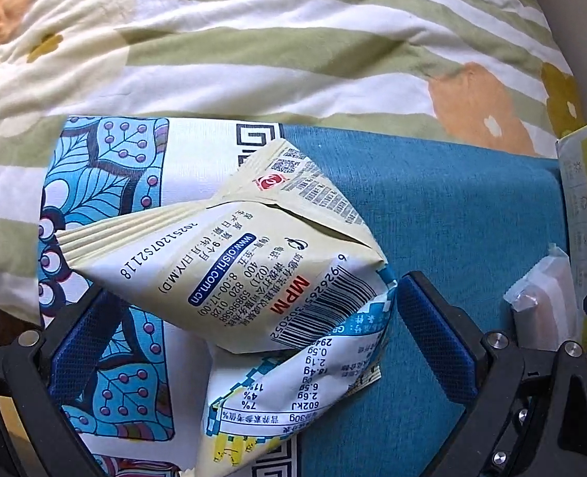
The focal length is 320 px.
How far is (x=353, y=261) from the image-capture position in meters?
0.085

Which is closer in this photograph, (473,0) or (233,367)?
(233,367)

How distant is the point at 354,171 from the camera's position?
180 mm

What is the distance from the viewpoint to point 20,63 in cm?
27.9

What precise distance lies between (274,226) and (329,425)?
0.138 meters

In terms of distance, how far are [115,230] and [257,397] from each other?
0.200ft

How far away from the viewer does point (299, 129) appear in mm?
187

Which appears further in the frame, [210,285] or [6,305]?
[6,305]

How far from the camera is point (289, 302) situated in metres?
0.083

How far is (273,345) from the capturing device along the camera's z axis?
0.087 metres

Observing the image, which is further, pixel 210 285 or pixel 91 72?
pixel 91 72

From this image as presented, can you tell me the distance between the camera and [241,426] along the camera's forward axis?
0.078 metres

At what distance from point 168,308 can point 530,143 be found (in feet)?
2.250

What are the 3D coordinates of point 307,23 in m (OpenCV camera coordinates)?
(0.025, -0.293, 0.367)

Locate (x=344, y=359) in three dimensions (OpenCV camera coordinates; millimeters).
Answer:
(15, 35, 85)

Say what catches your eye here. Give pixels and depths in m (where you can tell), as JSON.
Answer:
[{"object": "blue mat", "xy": [446, 217], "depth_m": 0.191}, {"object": "flowered striped quilt", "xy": [214, 11], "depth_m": 0.349}, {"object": "pack", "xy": [544, 300]}]

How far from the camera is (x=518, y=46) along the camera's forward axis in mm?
529

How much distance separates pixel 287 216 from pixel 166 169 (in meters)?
0.090
